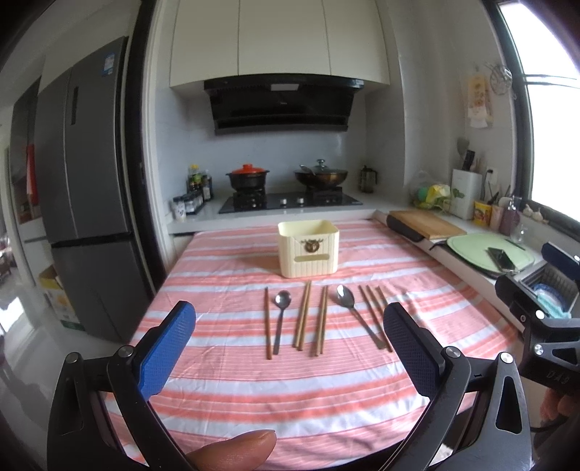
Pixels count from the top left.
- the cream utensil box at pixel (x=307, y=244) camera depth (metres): 0.573
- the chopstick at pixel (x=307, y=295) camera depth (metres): 0.529
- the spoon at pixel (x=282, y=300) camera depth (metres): 0.504
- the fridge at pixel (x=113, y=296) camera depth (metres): 0.983
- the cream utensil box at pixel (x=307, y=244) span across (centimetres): 15.8
